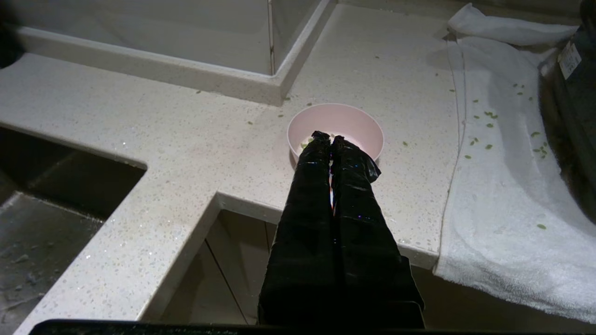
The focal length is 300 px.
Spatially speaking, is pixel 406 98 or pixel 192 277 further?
pixel 406 98

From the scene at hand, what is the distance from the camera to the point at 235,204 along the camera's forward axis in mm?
374

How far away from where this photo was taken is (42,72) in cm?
49.8

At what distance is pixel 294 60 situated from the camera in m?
0.50

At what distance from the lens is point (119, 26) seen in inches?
18.04

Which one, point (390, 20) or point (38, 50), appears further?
point (390, 20)

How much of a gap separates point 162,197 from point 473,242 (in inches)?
14.17

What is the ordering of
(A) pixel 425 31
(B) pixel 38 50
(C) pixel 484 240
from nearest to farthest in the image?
(C) pixel 484 240
(B) pixel 38 50
(A) pixel 425 31

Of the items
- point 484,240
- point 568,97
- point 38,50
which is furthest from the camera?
point 38,50

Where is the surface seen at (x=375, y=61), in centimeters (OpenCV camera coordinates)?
(13.9, -20.4, 56.9)

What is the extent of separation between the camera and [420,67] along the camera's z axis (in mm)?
559

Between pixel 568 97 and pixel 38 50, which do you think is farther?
pixel 38 50

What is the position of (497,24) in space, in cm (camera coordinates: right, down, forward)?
(38.1, -28.5, 59.1)

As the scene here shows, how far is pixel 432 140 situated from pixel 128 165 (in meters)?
0.43

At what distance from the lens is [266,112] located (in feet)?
1.52

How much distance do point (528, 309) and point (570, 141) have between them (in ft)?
0.77

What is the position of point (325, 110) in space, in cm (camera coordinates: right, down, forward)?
(3.2, -8.2, 41.5)

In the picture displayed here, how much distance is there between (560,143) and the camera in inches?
16.76

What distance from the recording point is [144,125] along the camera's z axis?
0.43m

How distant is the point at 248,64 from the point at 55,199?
0.47 metres

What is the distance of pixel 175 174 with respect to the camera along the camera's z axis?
1.253 feet

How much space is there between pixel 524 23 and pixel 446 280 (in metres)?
0.55

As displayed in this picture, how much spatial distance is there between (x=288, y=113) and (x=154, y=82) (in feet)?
0.77
